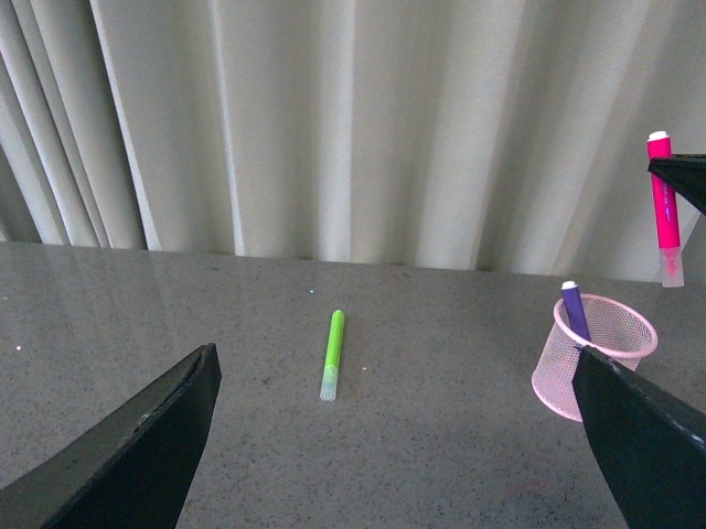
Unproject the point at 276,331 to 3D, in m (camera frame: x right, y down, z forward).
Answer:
(-0.092, 0.072, 0.530)

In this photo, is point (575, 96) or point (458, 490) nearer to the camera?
point (458, 490)

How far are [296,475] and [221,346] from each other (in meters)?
0.190

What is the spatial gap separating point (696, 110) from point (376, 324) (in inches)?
18.88

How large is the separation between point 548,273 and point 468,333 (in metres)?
0.221

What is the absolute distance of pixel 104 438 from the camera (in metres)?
0.069

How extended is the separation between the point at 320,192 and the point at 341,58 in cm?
18.5

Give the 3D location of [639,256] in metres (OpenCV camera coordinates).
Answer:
(0.434, -0.022, 0.661)

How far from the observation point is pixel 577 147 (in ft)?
1.842

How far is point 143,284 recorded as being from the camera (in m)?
0.608

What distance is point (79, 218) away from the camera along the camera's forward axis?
667 mm

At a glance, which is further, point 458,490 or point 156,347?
point 156,347

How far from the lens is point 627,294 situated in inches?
25.35

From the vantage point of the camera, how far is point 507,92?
20.85 inches

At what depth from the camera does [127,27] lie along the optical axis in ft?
1.668

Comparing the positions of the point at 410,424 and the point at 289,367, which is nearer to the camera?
the point at 410,424

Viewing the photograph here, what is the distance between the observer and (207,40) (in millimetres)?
530
